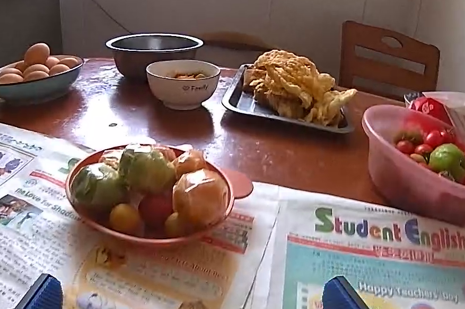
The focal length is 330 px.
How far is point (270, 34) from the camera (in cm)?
116.9
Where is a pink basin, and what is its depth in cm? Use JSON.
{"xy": [408, 179], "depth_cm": 28.1}
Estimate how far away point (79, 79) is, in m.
0.611
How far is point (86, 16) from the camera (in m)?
1.174
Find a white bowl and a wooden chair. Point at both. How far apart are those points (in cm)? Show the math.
White bowl: at (182, 89), depth ≈ 44.5 cm
Wooden chair: at (389, 63), depth ≈ 98.8 cm
Gap across the image ≈ 82.2 cm
Depth gap = 98.8 - 44.5 = 54.3 cm
Total distance = √(gap across the image² + depth gap²) = √(82.2² + 54.3²) = 98.5 cm
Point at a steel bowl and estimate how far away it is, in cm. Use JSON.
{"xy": [153, 52], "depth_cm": 51.8}
